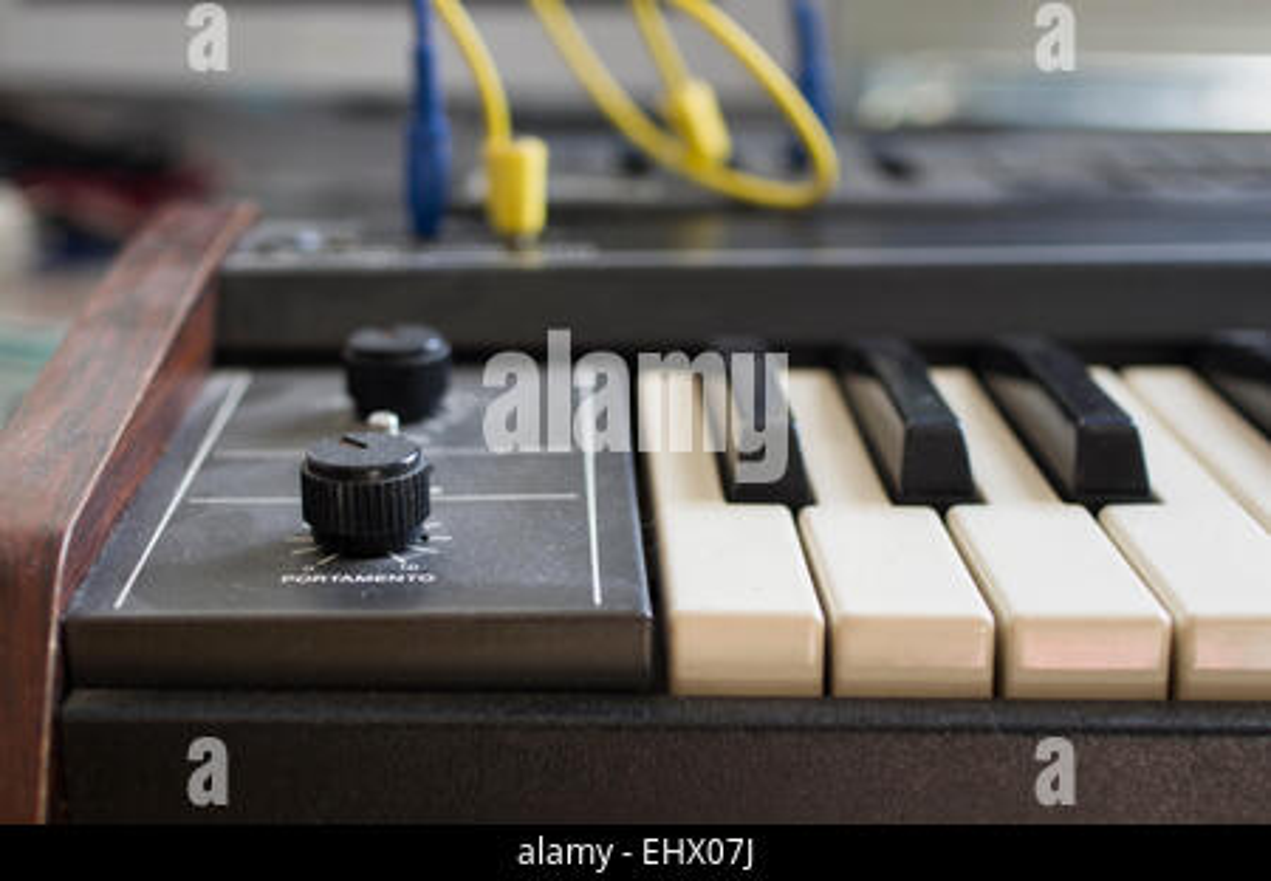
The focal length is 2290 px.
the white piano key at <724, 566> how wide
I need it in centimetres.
2.1 cm
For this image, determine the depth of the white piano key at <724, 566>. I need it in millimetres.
342 mm
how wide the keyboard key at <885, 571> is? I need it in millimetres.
21 mm
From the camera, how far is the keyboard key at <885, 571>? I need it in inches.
13.4 in
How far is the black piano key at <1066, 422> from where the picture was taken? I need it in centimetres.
38.0 cm
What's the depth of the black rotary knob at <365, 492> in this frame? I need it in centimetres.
33.1 cm
